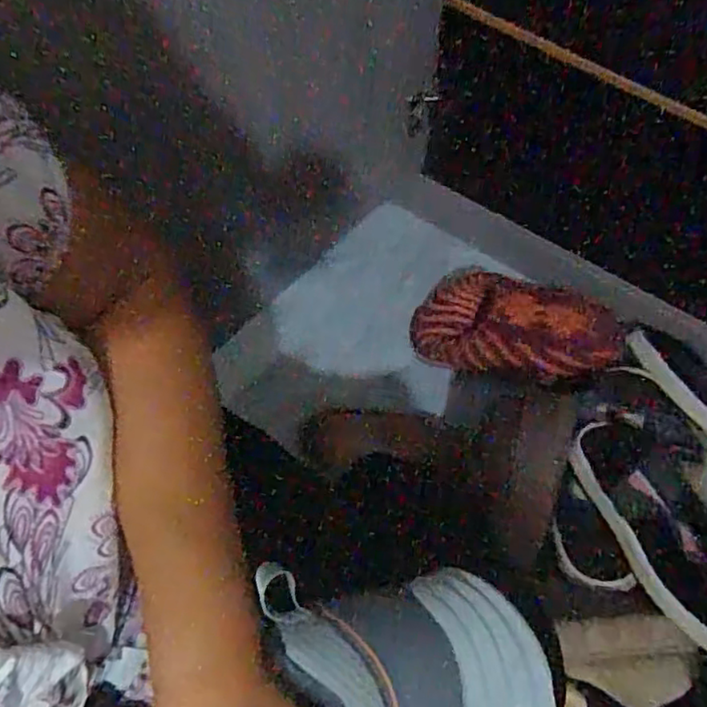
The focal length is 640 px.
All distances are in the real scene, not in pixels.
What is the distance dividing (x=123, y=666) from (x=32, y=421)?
18.3 centimetres

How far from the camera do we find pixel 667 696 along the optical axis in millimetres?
522

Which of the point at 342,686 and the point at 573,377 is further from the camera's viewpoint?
the point at 573,377

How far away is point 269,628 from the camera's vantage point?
261mm

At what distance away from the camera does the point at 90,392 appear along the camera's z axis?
0.270 metres

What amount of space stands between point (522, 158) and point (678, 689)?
0.449m

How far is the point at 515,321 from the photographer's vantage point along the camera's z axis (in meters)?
0.730

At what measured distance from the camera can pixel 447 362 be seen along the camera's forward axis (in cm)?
74.9

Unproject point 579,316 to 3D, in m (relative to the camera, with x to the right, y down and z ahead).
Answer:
(0.250, -0.041, 0.710)

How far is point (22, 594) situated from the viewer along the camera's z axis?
246mm

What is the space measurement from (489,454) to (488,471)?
0.019 meters

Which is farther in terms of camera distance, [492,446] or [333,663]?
[492,446]

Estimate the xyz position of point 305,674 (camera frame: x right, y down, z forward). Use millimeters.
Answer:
(-19, 125, 251)

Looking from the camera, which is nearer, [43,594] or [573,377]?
[43,594]

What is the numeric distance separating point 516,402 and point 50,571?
0.527 m

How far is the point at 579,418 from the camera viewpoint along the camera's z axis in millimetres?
660

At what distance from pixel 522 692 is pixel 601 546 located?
0.359 m

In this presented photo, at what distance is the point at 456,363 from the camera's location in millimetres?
742

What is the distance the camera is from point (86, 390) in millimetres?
267

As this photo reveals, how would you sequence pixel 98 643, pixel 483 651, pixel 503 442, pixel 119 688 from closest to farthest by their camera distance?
pixel 483 651 → pixel 98 643 → pixel 119 688 → pixel 503 442

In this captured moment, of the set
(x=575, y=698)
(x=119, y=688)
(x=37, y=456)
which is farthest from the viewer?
(x=575, y=698)

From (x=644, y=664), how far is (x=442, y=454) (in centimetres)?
26.6

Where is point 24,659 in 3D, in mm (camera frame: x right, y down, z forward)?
(-124, 115, 241)
